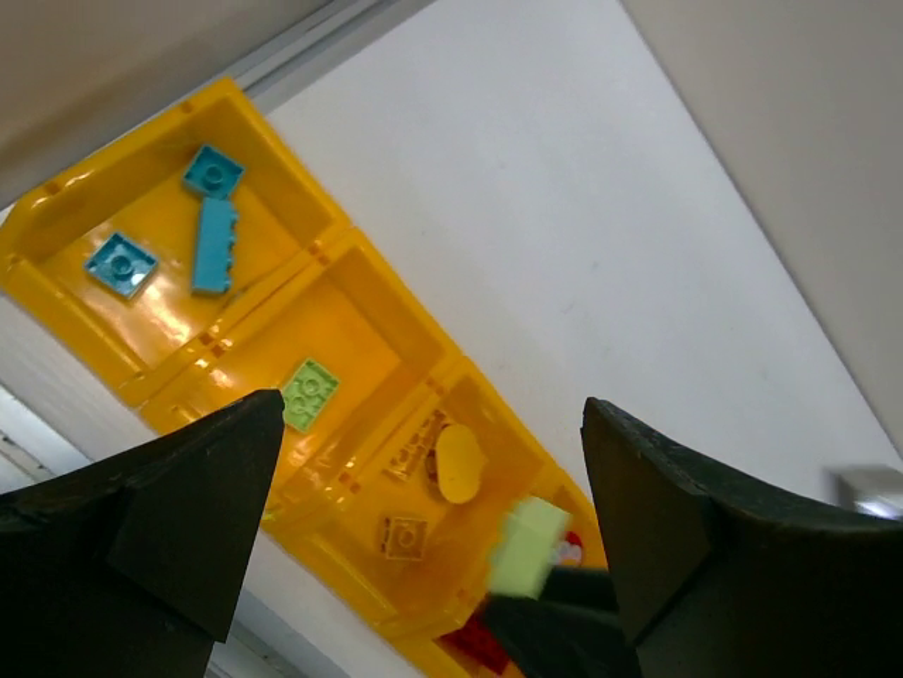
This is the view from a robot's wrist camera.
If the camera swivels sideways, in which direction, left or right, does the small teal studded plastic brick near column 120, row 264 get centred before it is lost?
left
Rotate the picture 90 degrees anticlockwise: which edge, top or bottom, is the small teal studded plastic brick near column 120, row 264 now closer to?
bottom
